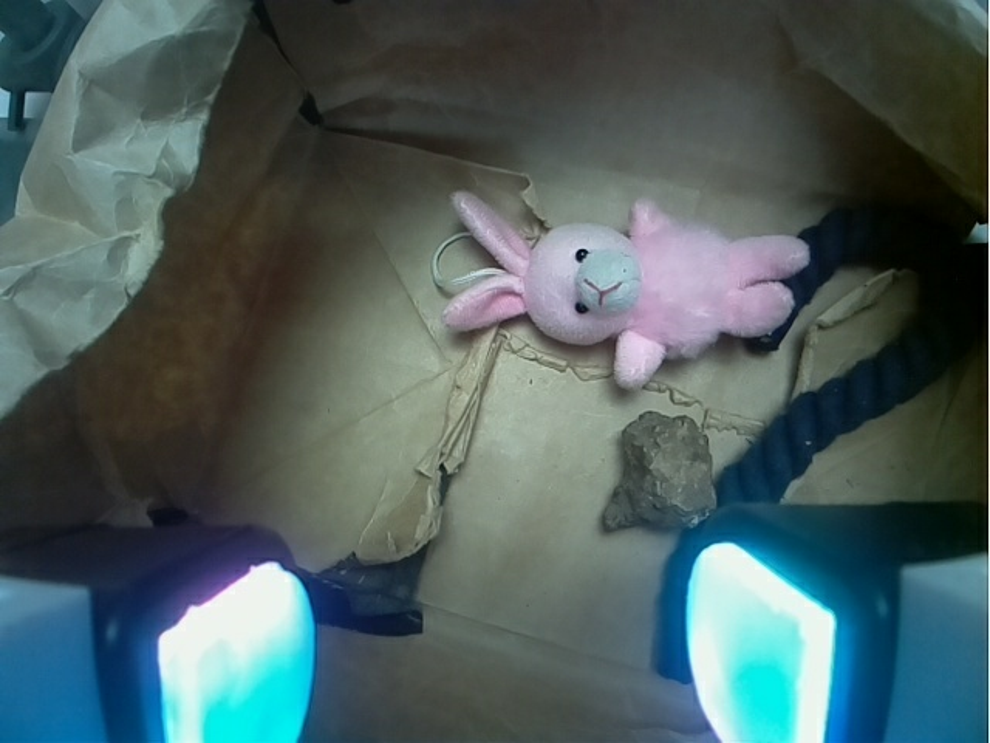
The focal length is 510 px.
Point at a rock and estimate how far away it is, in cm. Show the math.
Pixel: (665, 491)
Edges: (656, 412), (659, 526)
Size in the image = √((659 − 656)² + (526 − 412)²) = 114 px
Physical size ≈ 3.4 cm
Depth = focal length × physical size ÷ size in the image = 510 × 3.4 ÷ 114 = 15.2 cm
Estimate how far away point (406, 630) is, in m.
0.163
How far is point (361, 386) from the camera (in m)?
0.178
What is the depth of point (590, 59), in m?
0.157
